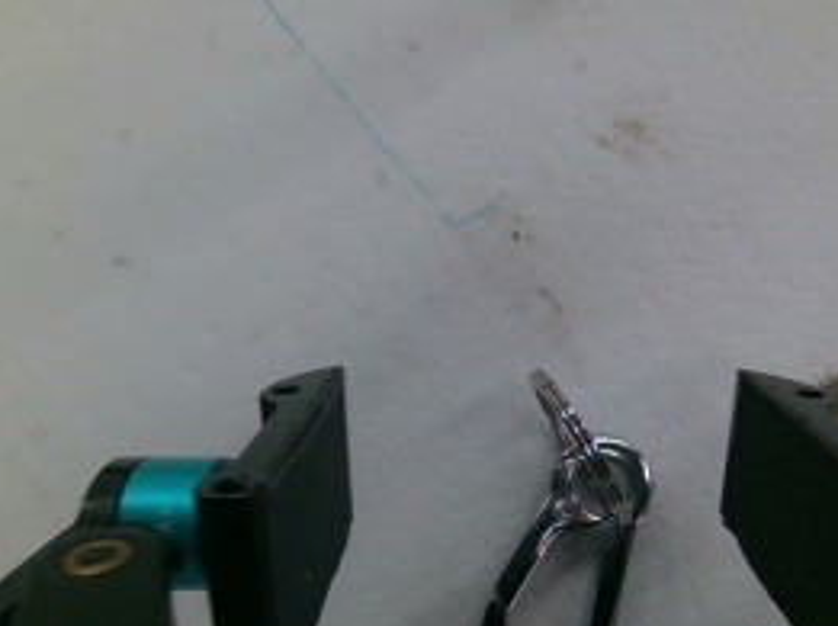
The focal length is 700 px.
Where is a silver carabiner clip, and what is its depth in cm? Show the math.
Position in the image: (614, 460)
Edge pixels: (516, 552), (622, 588)
Size in pixels = √((622 - 516)² + (588 - 552)²) = 112 px
True size ≈ 2.0 cm
Depth = focal length × true size / size in pixels = 700 × 2.0 / 112 = 12.5 cm
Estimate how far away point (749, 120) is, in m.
0.150
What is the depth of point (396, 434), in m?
0.137
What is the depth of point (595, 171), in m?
0.149
